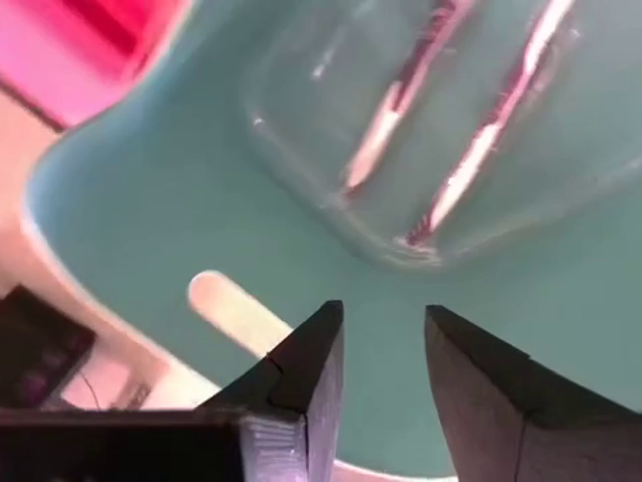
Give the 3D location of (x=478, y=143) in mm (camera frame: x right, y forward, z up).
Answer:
(72, 195, 44)

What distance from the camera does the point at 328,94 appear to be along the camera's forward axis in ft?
0.661

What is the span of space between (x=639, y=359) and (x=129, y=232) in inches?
7.18

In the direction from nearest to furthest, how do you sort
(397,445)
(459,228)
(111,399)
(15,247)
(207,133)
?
(397,445)
(207,133)
(459,228)
(15,247)
(111,399)

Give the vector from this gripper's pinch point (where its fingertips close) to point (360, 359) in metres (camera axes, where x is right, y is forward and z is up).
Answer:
(0.003, 0.096, -0.036)

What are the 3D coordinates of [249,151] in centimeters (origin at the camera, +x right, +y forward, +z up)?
(-3.6, 22.2, 4.5)

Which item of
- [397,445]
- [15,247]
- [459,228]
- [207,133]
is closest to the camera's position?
[397,445]

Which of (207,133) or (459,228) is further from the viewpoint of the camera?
(459,228)

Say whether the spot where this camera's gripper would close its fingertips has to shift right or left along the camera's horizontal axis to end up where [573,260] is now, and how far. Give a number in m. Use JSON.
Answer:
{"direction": "right", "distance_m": 0.092}

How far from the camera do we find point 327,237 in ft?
0.765

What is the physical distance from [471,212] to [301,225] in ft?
0.287

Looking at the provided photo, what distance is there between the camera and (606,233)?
0.173m

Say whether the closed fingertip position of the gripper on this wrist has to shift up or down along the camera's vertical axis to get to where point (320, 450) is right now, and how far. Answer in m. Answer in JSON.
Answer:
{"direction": "down", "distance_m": 0.018}

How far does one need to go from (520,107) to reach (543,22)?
1.33 inches

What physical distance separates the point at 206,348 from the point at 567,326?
14.2 cm

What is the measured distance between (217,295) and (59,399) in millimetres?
2569

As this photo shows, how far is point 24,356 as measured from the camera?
205.3 centimetres

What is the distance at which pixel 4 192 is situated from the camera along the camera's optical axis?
1.736 m

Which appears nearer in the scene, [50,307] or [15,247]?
[15,247]

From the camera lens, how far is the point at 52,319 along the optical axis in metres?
2.188

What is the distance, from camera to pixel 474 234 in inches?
8.77

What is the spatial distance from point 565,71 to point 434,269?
0.113 meters

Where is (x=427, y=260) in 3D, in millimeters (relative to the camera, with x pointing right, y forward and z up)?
(59, 237, -11)

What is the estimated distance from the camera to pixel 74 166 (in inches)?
5.62

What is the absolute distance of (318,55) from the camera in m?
0.192

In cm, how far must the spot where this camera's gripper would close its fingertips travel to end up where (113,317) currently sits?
10.3

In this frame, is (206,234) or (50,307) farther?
(50,307)
